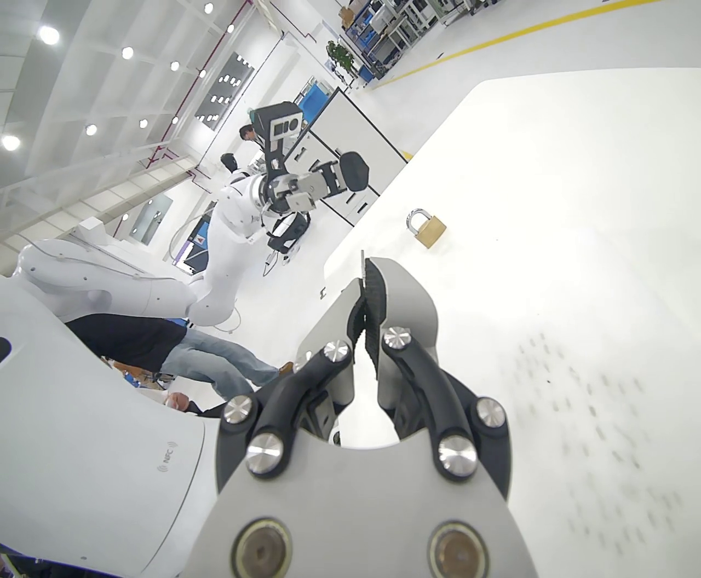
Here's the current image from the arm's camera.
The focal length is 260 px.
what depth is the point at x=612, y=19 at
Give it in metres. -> It's roughly 1.296 m from the lens.
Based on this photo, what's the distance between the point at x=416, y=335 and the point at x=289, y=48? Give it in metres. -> About 6.703 m, straight-line.
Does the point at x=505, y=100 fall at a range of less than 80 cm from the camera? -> yes
